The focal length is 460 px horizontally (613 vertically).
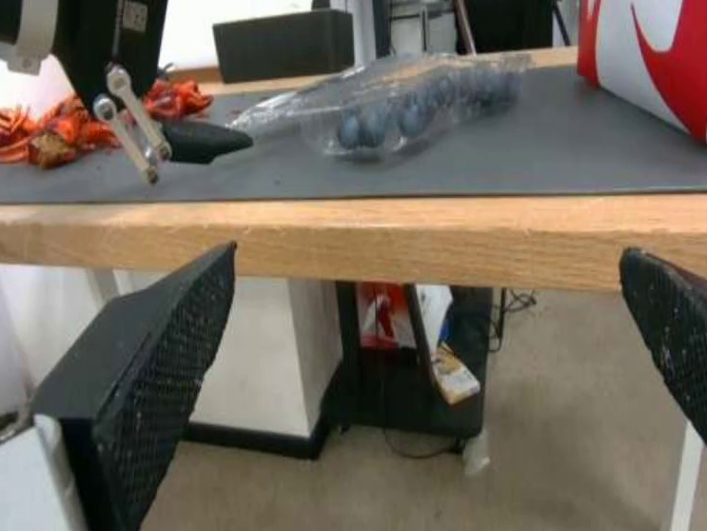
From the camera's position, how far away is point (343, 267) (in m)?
0.212

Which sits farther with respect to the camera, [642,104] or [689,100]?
[642,104]

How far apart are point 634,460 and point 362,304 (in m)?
0.741

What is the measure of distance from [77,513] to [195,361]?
0.111 feet

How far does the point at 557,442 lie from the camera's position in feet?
3.835

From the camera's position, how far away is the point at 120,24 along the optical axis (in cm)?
23.4

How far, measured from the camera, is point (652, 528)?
3.115ft

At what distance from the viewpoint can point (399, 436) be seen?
126.9 centimetres

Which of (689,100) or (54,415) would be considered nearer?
(54,415)

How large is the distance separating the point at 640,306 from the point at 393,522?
1053mm

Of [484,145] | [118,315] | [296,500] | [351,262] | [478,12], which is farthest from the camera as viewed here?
[478,12]

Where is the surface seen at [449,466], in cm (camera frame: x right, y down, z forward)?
(24.5, 38.1, 116.3)

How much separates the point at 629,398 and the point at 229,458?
1122mm

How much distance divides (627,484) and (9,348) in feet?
5.670

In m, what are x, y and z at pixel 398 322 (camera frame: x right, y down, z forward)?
(0.126, 0.117, 1.273)

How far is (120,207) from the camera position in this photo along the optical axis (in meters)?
0.281

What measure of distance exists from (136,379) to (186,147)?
9.08 inches

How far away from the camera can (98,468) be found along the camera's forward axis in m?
0.074

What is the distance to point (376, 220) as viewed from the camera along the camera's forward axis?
206mm

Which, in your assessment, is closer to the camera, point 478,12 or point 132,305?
point 132,305

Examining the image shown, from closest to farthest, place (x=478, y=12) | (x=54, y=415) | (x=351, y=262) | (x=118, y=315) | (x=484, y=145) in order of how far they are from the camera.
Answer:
1. (x=54, y=415)
2. (x=118, y=315)
3. (x=351, y=262)
4. (x=484, y=145)
5. (x=478, y=12)

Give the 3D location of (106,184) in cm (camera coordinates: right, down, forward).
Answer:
(-17.0, -4.2, 32.8)

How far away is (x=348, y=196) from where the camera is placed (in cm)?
23.5
